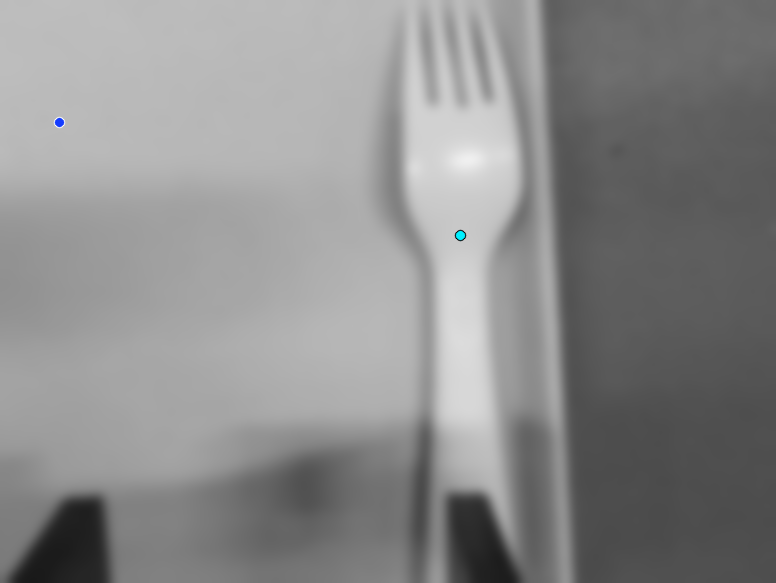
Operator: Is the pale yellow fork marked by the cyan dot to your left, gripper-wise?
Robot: nope
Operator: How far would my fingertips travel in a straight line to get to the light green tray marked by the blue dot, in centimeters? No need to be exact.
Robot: 10 centimetres
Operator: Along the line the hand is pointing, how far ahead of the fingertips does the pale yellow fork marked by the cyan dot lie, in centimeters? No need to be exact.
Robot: 3 centimetres
